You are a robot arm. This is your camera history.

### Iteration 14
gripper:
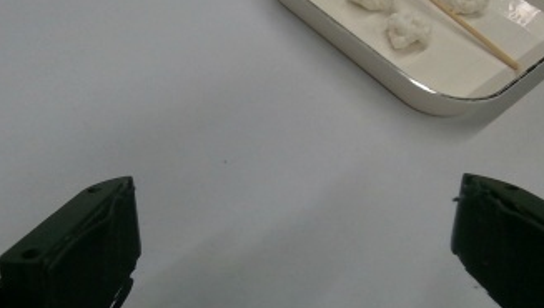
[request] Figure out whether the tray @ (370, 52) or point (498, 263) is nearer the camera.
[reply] point (498, 263)
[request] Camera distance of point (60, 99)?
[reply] roughly 16.4 cm
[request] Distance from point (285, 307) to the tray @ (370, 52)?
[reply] roughly 12.1 cm

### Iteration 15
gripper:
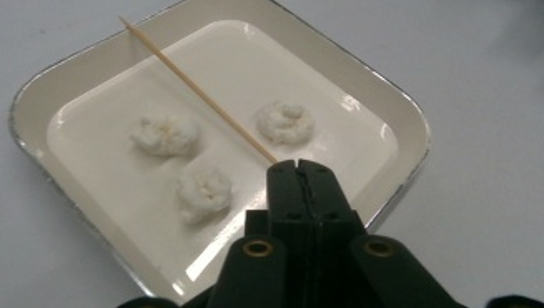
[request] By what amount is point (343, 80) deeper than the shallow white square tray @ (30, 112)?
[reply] roughly 4.9 cm
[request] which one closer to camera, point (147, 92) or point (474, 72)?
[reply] point (147, 92)
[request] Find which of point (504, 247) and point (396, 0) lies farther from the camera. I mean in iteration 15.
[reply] point (396, 0)
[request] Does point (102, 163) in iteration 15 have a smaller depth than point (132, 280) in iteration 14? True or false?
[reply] false

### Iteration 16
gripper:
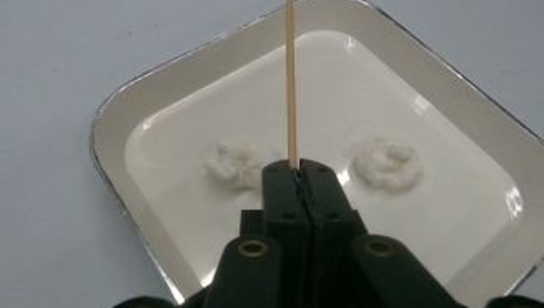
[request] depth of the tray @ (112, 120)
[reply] roughly 14.5 cm

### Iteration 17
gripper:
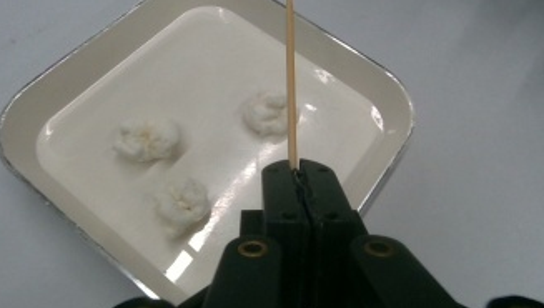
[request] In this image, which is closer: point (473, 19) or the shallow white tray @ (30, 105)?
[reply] the shallow white tray @ (30, 105)
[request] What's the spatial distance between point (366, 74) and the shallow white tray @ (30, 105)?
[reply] roughly 16.3 cm

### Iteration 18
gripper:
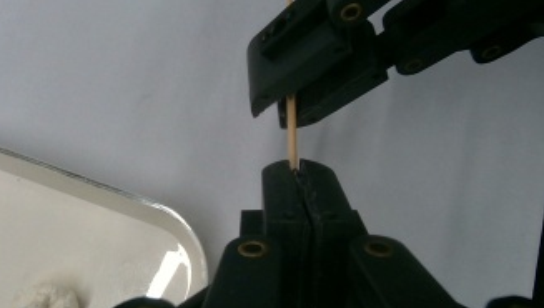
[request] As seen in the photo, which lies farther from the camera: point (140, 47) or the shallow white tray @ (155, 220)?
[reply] point (140, 47)
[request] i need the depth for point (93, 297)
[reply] roughly 14.5 cm
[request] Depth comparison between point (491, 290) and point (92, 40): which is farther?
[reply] point (92, 40)
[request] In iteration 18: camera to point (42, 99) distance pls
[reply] roughly 17.1 cm

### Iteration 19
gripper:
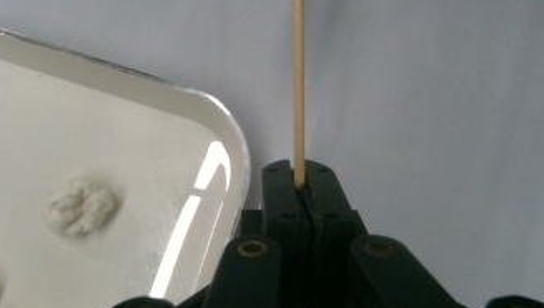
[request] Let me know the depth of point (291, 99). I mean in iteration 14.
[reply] roughly 17.8 cm
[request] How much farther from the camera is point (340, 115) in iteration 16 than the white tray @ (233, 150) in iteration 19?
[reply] 3.4 cm
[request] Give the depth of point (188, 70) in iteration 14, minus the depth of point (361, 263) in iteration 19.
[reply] 11.6 cm
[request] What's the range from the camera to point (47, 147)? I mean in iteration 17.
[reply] roughly 16.4 cm
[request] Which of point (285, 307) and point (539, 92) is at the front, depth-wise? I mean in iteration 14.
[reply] point (285, 307)
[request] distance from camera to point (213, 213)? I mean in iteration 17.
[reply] roughly 16.0 cm
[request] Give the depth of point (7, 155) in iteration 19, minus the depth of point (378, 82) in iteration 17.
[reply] -4.8 cm
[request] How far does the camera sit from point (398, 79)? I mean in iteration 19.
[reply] roughly 14.6 cm
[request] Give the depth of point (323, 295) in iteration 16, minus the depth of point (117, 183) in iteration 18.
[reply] -8.3 cm
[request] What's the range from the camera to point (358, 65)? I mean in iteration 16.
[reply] roughly 18.7 cm
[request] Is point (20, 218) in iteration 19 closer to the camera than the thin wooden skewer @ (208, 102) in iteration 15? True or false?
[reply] true
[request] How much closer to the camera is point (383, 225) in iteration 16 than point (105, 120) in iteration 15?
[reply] 2.5 cm
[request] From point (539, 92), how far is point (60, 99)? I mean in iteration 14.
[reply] roughly 24.3 cm
